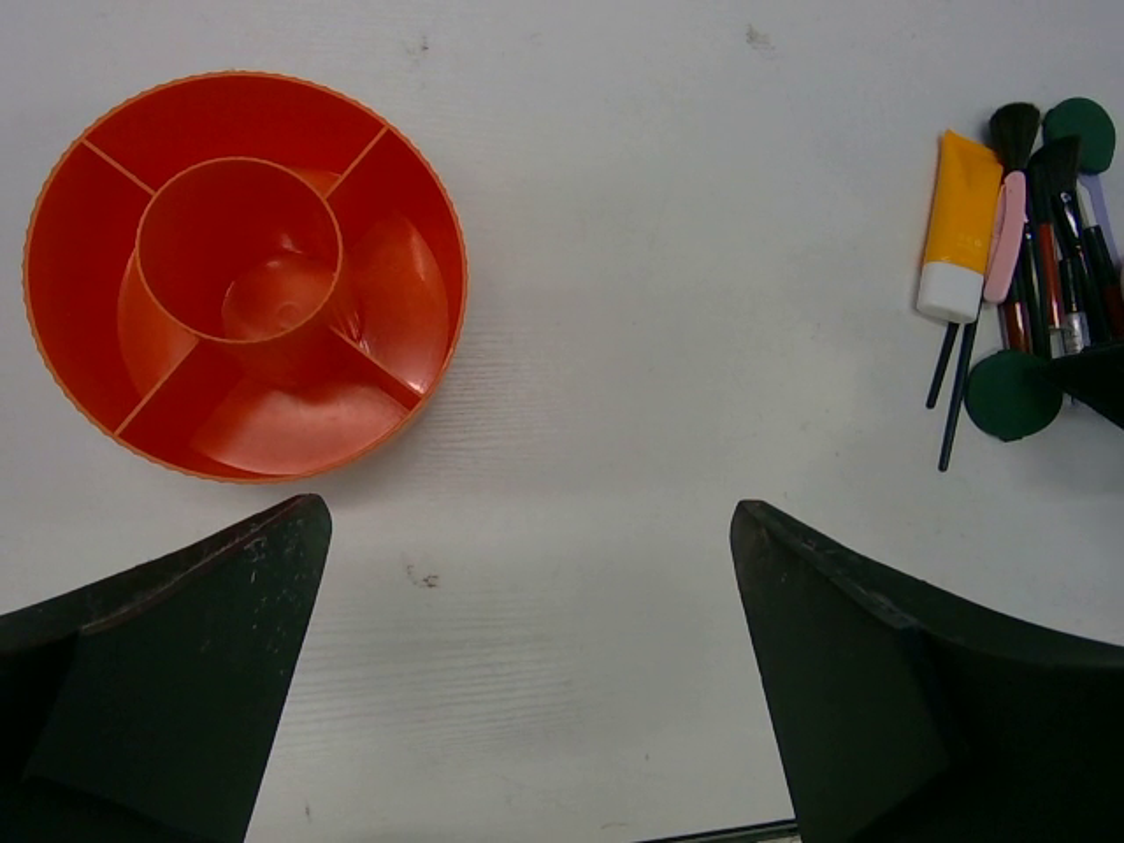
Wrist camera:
1. Estimate the orange-white tube's real width, not how big it looks in the image. Measure in m.
0.036 m
2. Identify whichever of the orange-white tube and the orange tub lies farther from the camera.
The orange-white tube
